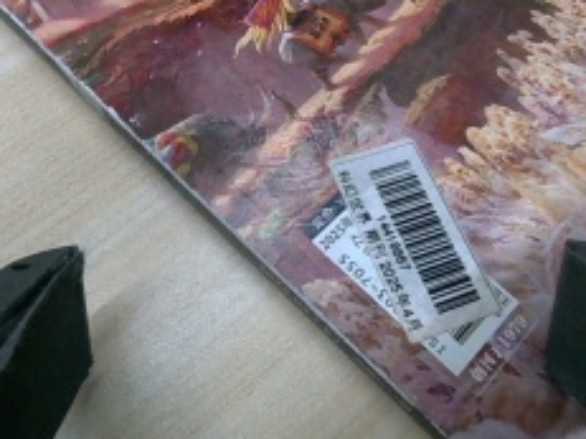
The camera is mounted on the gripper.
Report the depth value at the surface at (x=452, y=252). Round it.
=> 0.11 m or so.
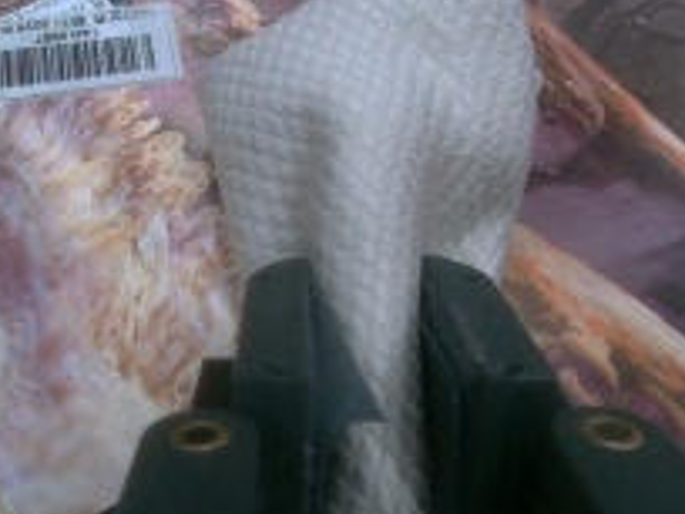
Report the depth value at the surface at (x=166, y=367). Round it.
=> 0.11 m or so.
